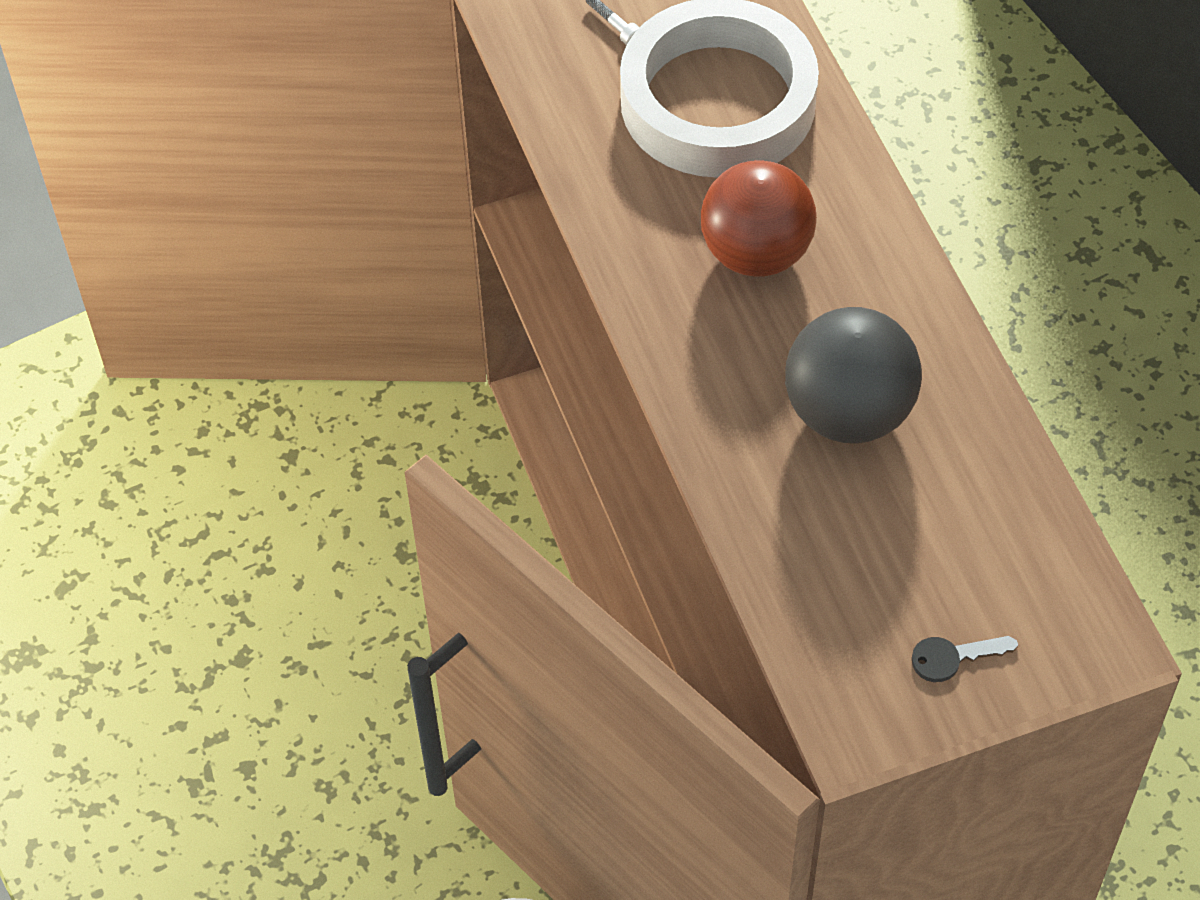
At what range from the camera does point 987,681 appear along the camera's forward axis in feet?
3.647

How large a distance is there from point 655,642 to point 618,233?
37.3 cm

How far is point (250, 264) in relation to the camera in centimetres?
155.7

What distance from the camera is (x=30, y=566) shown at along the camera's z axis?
1.590 m

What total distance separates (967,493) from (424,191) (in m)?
0.463

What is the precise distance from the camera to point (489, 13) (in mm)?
1336

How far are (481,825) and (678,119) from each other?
0.457 meters

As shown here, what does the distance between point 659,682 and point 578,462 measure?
1.695ft

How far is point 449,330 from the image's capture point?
63.41 inches

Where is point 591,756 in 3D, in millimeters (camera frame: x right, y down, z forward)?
(-4, 152, 1236)

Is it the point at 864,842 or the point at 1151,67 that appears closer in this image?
the point at 864,842

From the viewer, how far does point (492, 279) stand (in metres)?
1.565

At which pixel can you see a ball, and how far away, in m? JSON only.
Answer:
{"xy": [758, 218], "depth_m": 1.193}

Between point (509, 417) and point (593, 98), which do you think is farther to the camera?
point (509, 417)

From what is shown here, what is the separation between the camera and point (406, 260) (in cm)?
154.9

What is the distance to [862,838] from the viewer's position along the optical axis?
112.8cm

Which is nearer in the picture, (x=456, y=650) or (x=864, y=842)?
(x=864, y=842)

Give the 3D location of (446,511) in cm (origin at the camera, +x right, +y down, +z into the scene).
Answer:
(-7.2, 2.9, 116.9)
